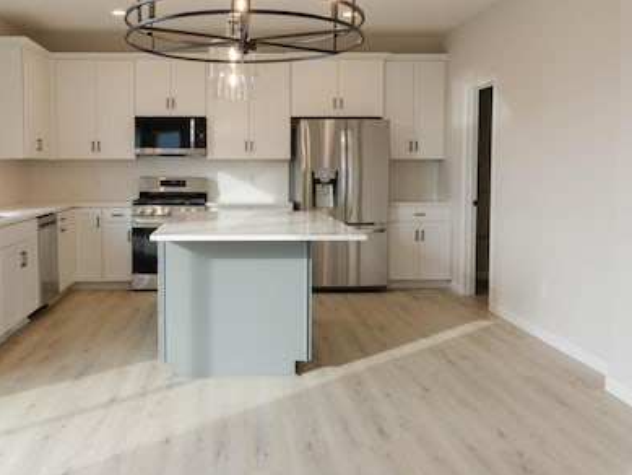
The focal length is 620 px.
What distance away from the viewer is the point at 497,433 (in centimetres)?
296

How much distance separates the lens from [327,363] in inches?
155

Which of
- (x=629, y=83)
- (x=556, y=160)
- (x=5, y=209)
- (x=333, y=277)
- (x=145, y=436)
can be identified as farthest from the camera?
(x=333, y=277)

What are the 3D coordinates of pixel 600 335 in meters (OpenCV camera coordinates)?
(1.69, 0.58, 3.91)

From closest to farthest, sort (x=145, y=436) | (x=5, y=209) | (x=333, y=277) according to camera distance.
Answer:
(x=145, y=436)
(x=5, y=209)
(x=333, y=277)

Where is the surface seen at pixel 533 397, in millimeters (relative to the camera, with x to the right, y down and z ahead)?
(1143, 845, 3446)

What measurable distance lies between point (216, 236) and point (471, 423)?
1.55 m

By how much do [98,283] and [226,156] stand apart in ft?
5.95

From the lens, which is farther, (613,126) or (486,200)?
(486,200)

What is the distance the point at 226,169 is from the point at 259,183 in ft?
1.22

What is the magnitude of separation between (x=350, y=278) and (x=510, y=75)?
7.74 ft

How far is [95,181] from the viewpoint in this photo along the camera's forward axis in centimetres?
635

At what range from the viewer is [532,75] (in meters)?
4.67

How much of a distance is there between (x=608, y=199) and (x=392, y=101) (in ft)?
9.78

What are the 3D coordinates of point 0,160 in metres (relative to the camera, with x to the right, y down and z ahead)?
(-2.86, -0.70, 5.36)

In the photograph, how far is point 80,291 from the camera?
19.6 ft

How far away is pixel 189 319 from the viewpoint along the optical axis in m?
3.58

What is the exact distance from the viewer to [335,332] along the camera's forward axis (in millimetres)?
4674

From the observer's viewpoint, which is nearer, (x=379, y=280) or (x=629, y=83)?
(x=629, y=83)

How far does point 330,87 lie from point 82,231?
288 centimetres

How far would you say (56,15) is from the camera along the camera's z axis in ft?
17.7

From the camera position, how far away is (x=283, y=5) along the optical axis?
510 cm
